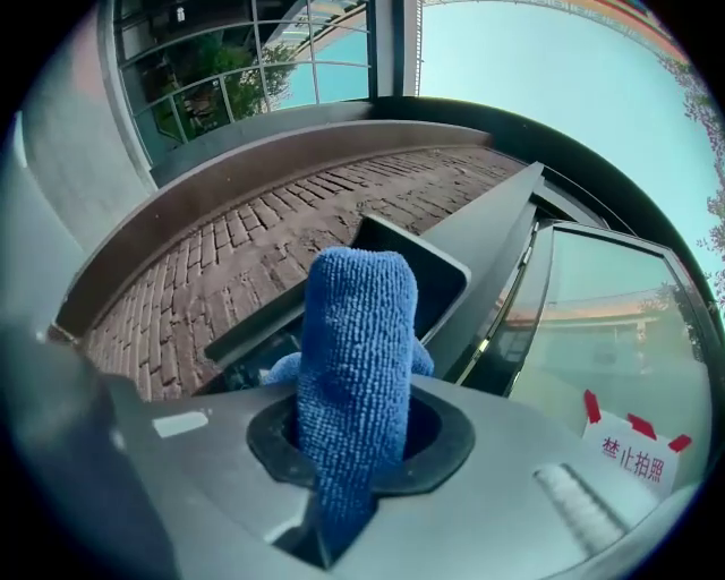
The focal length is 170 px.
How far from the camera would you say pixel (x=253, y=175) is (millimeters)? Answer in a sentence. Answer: Pixel (x=253, y=175) appears at a camera distance of 657 mm.
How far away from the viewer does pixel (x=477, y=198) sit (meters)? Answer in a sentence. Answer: In camera coordinates, pixel (x=477, y=198) has a depth of 0.392 m.
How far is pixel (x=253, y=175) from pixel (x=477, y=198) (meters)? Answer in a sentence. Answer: A string stretched from pixel (x=253, y=175) to pixel (x=477, y=198) would measure 0.941 m.
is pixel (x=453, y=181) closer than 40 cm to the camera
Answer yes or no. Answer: no
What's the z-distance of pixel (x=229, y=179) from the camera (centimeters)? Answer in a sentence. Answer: Pixel (x=229, y=179) has a depth from the camera of 59.7 cm.
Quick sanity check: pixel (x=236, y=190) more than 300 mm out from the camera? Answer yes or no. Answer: yes
